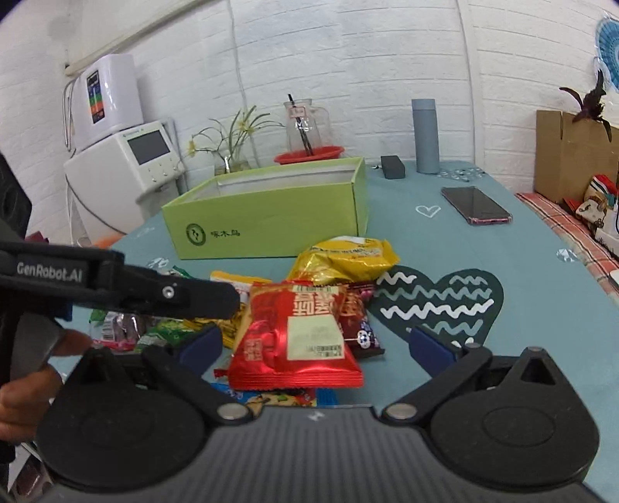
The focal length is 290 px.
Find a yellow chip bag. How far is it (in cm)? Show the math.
Position in the image: (347, 257)
Opposite edges: (293, 264), (398, 256)
Size in the image = √((398 − 293)² + (264 − 256)²) = 105 px
Physical size ≈ 10.6 cm
Depth = focal length × physical size / size in the image = 290 × 10.6 / 105 = 29.3 cm
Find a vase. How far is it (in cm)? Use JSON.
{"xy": [236, 156], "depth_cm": 76.1}
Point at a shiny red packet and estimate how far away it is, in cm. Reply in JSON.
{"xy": [295, 336], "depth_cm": 17.8}
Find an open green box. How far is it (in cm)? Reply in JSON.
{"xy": [271, 228], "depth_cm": 35.6}
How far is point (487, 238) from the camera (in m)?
0.338
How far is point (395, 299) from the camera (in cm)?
26.9
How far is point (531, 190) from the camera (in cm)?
71.6
